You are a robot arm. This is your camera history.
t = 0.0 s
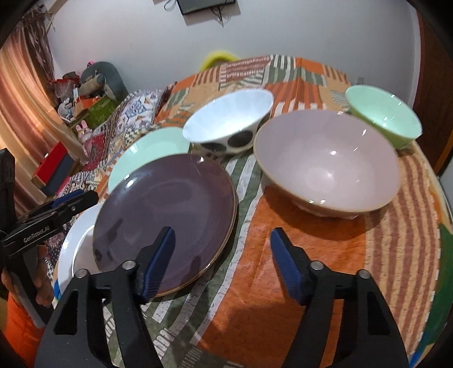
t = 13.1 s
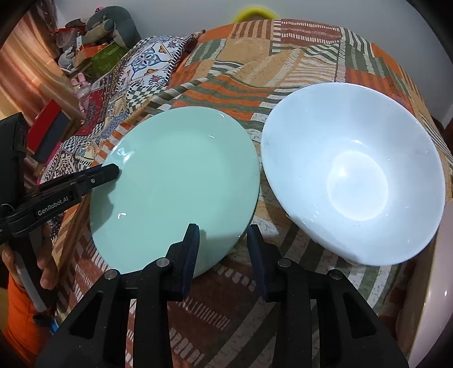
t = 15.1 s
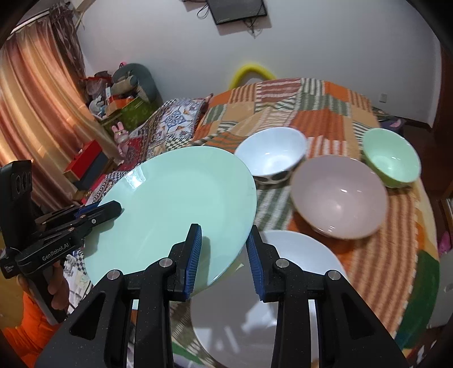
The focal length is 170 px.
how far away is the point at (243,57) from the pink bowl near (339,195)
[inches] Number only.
53
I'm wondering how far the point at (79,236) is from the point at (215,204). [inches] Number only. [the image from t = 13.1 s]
7
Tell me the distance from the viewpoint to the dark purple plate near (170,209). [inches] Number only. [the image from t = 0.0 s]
8
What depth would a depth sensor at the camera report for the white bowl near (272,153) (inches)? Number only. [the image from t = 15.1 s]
14
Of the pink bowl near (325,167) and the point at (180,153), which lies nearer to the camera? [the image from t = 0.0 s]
pink bowl near (325,167)
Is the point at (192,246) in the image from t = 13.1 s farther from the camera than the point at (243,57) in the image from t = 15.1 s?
no
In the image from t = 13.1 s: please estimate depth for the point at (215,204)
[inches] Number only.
5
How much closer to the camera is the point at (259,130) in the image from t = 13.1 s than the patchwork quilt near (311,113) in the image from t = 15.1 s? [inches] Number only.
12
